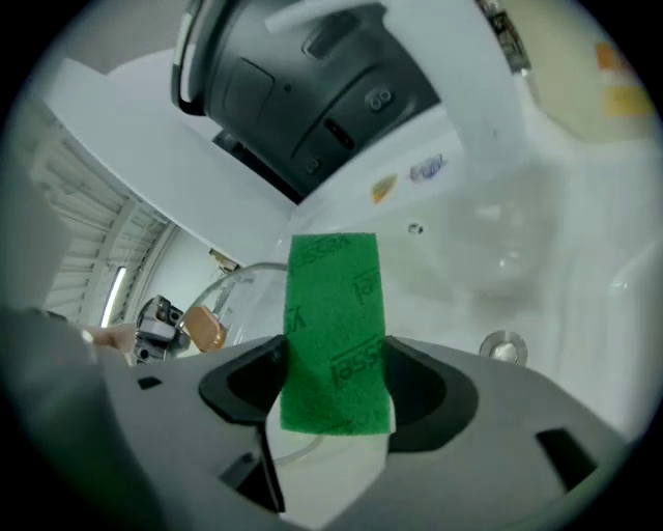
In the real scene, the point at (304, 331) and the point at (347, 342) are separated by 27 mm, point to point.
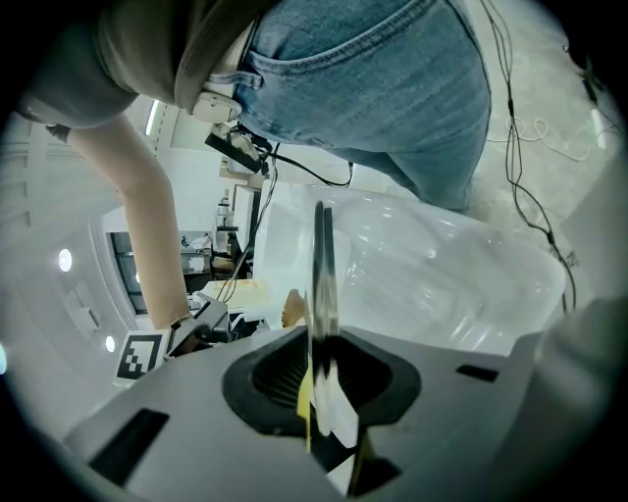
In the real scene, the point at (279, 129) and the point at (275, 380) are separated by 233 mm, point to point.
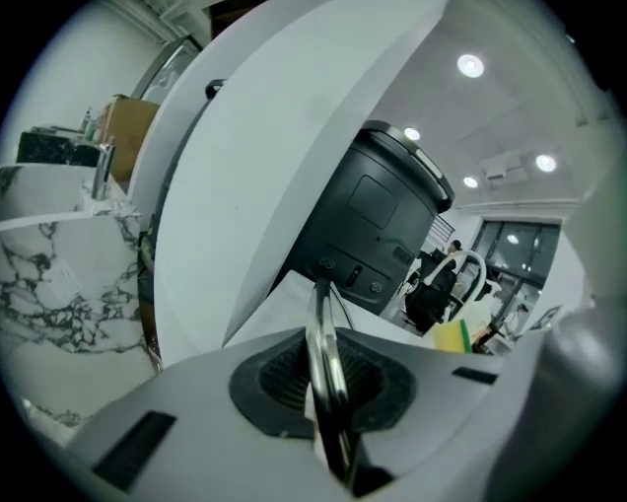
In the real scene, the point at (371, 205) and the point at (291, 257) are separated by 307 mm, point to point.
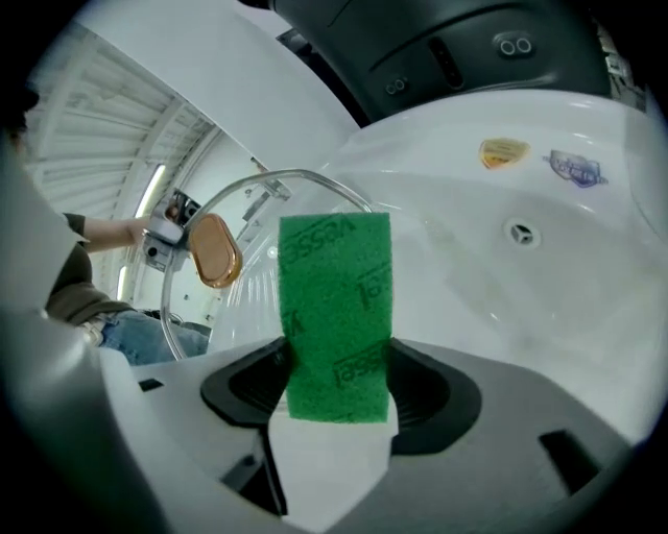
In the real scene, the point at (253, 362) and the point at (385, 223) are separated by 108 mm, point to point.
